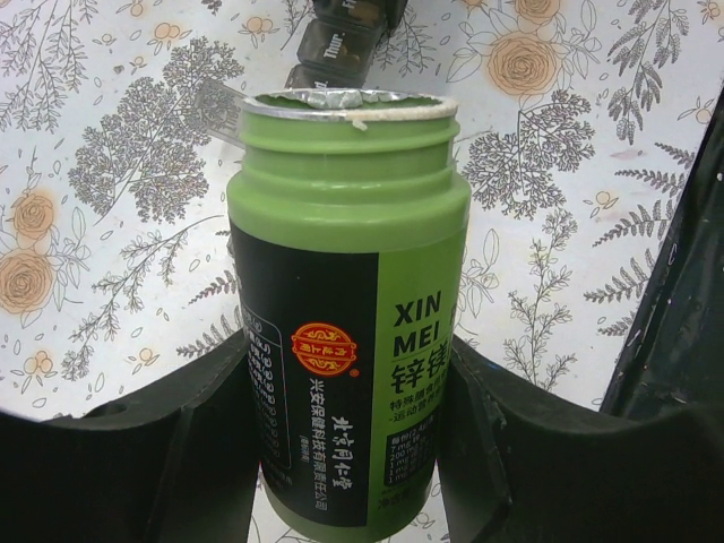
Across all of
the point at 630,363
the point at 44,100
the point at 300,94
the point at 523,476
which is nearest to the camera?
the point at 523,476

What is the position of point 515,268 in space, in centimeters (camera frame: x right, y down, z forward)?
(8.9, -0.4, 24.4)

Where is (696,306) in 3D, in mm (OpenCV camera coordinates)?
(186, 16, 237)

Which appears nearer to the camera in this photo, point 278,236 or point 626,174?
point 278,236

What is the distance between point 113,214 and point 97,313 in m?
0.06

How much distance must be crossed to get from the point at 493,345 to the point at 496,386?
16.0 cm

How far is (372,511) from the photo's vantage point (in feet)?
0.34

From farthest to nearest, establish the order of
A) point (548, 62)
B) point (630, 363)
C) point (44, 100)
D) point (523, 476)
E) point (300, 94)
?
point (44, 100) > point (548, 62) > point (630, 363) > point (300, 94) > point (523, 476)

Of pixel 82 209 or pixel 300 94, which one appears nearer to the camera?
pixel 300 94

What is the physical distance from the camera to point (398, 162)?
2.80 inches

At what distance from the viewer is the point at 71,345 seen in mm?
261

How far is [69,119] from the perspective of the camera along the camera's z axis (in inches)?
10.95

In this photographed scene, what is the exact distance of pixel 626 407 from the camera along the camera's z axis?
0.763 ft

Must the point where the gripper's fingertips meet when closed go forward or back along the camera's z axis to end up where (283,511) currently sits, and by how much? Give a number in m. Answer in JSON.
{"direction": "back", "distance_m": 0.038}

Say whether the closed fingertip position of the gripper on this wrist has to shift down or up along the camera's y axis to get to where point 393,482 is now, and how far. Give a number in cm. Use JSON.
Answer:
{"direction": "down", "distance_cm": 2.9}

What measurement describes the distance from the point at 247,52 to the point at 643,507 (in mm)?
296

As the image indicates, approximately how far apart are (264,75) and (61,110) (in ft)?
0.43

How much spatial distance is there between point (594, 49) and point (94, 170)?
0.31 m

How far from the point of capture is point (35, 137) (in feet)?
0.91

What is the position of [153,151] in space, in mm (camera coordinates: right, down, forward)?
(-123, -76, 271)

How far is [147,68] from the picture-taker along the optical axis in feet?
0.91

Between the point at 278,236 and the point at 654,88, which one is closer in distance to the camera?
the point at 278,236

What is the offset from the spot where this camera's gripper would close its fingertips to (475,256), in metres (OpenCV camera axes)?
(0.070, -0.029, 0.098)

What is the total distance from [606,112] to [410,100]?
0.21 m

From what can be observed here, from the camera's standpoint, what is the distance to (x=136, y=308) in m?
0.26

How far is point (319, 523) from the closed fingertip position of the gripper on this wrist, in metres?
0.06

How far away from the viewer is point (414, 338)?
8.4 centimetres
